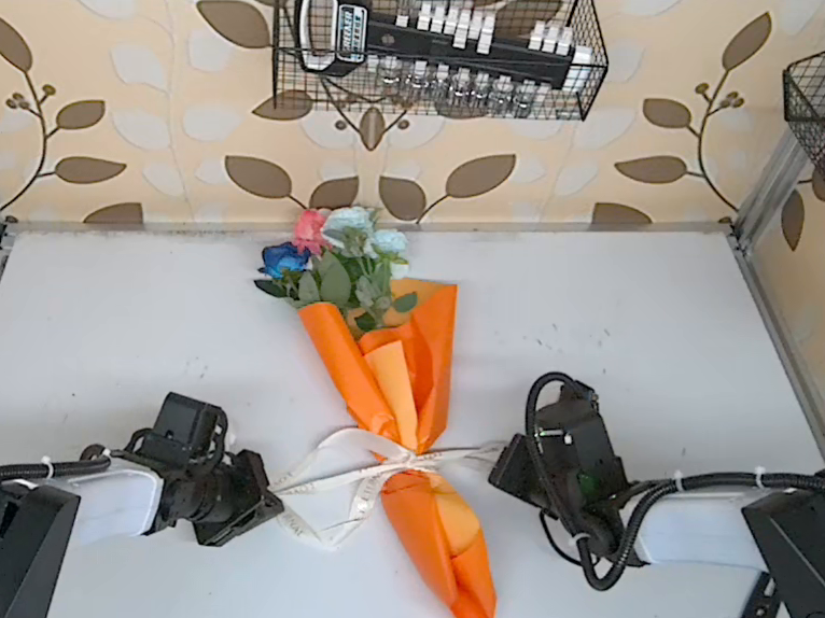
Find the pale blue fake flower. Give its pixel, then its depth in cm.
(364, 256), 116.1 cm
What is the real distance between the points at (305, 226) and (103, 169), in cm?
31.5
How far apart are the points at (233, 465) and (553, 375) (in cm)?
35.5
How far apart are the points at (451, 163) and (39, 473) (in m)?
0.815
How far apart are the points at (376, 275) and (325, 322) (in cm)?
17.2
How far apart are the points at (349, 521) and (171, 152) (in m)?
0.587
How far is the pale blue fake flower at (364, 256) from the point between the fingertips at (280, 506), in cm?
39.8
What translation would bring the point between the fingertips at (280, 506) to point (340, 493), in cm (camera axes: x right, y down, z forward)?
7.1, -1.7, -0.5
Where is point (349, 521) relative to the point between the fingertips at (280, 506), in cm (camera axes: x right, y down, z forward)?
8.1, 1.6, -0.8
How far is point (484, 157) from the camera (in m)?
1.172
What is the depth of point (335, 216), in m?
1.142
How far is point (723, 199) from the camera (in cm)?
123.1
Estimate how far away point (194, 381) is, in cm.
106.0
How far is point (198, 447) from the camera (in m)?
0.794
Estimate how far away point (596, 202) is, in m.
1.234
